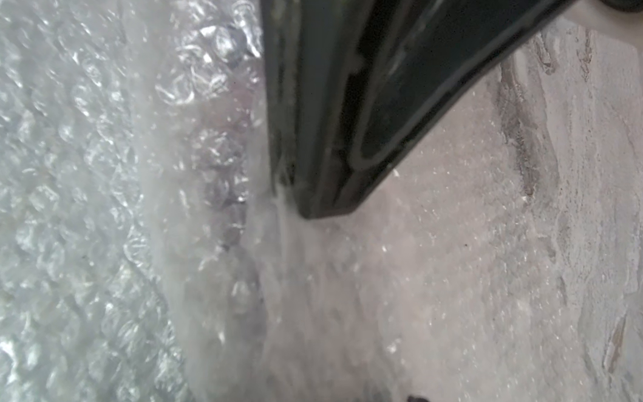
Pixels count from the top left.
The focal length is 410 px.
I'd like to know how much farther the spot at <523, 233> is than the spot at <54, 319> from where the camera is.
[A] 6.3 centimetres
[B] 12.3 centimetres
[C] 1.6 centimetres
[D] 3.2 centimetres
[B] 12.3 centimetres
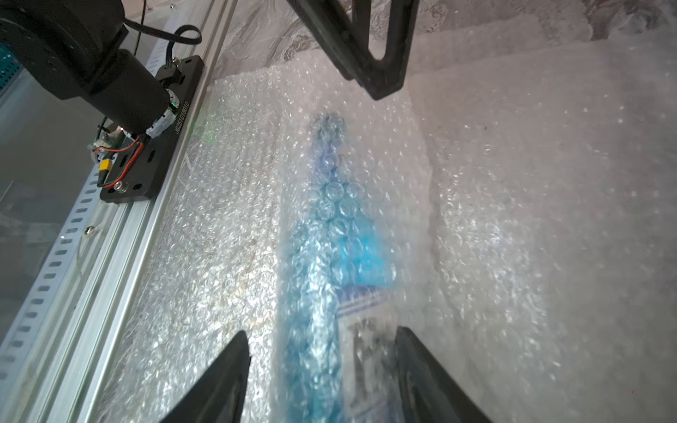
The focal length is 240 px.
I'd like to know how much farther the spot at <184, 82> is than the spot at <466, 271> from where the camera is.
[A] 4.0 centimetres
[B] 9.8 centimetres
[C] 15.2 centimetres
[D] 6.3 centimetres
[C] 15.2 centimetres
